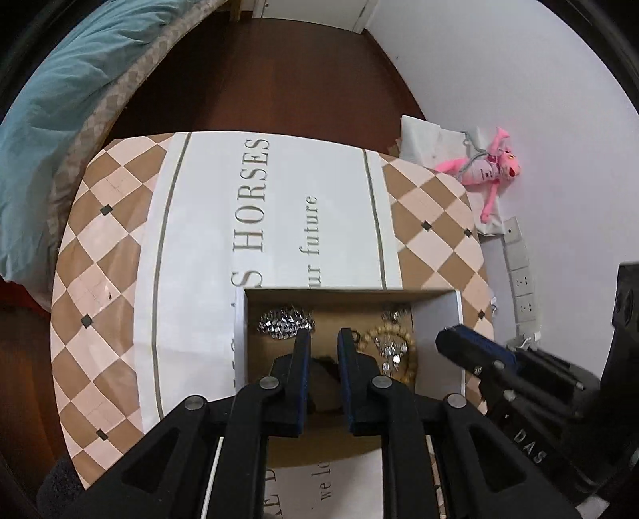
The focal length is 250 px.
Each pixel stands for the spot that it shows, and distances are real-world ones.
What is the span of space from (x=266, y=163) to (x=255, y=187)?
0.036 meters

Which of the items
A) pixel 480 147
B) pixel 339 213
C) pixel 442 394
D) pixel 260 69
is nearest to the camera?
pixel 442 394

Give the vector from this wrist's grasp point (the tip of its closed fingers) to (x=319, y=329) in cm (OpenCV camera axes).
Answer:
(-0.1, 1.8, 8.8)

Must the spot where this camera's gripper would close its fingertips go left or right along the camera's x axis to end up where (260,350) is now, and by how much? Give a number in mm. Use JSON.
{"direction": "left", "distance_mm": 52}

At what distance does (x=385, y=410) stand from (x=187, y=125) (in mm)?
1031

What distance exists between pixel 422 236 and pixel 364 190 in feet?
0.297

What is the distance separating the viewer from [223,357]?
191mm

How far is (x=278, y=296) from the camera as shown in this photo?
0.571 feet

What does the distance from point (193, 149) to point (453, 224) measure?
351 millimetres

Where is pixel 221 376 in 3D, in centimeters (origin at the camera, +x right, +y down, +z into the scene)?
(-8.6, 9.1, 18.6)

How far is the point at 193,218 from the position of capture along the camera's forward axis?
0.695ft

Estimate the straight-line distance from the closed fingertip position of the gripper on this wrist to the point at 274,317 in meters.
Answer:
0.085

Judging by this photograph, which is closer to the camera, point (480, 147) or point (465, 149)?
point (480, 147)

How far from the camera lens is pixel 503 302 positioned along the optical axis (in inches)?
26.60

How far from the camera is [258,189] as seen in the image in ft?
0.784

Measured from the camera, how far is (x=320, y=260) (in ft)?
0.780

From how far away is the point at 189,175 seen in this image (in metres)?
0.221

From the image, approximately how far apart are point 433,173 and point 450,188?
0.036 meters

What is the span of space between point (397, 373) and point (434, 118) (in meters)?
1.181

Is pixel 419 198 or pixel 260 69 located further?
pixel 260 69

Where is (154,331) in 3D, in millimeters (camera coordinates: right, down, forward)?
(-148, 54, 177)

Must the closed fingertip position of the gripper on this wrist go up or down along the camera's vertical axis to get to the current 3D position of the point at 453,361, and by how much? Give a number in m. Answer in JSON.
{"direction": "down", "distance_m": 0.021}

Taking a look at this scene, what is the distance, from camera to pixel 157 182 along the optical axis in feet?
0.685

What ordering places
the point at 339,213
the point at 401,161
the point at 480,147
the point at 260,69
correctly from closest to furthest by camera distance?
1. the point at 339,213
2. the point at 401,161
3. the point at 480,147
4. the point at 260,69

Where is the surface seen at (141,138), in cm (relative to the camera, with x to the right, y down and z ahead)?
(-22.6, -16.7, 21.2)

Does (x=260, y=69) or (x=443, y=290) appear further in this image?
(x=260, y=69)

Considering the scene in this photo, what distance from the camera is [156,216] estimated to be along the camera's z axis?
0.201 meters
